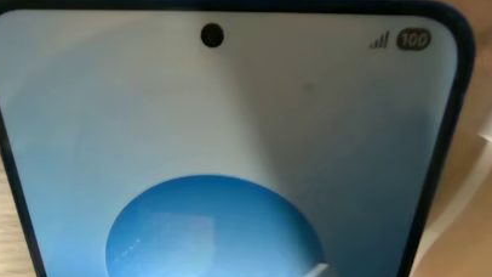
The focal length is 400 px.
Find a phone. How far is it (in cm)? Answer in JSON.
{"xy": [224, 126], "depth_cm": 6.5}
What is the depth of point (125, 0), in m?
0.058
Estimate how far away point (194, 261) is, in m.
0.076
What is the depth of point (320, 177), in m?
0.068
